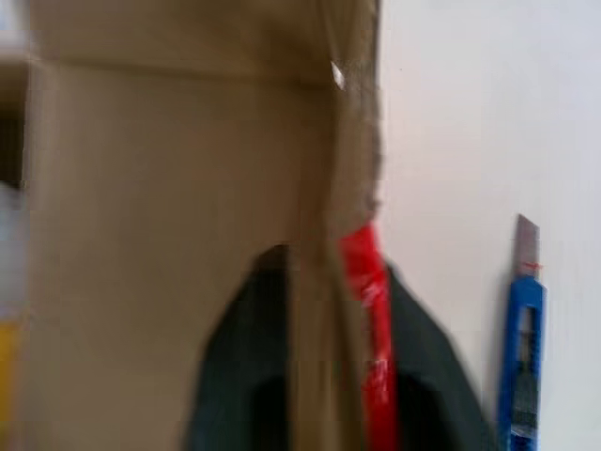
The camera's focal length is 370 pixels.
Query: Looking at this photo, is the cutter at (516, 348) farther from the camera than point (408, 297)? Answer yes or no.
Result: yes
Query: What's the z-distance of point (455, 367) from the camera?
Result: 6.1 cm
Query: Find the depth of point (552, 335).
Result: 16.9 cm
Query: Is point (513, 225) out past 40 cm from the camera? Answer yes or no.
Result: no
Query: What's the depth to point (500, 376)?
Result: 16.8 cm
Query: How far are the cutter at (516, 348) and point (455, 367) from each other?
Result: 13.3 cm
